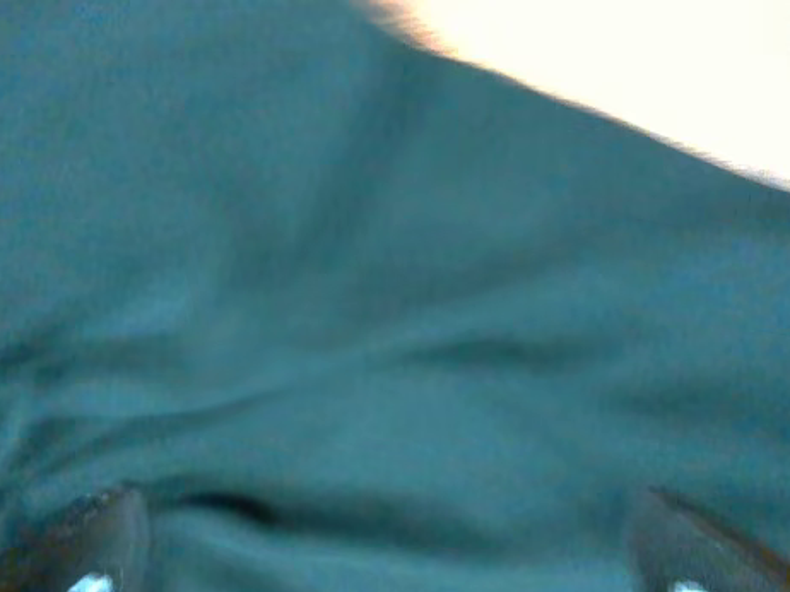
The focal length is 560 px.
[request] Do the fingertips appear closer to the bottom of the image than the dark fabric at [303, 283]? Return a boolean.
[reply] True.
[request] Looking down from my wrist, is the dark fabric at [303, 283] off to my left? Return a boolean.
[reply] true
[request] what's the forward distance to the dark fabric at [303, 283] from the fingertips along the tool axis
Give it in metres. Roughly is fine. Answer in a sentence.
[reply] Measured along the approach axis, the fingertips are short of the dark fabric at [303, 283] by 0.12 m.
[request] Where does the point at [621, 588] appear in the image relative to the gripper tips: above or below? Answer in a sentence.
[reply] In the image, the point at [621, 588] is below the gripper tips.
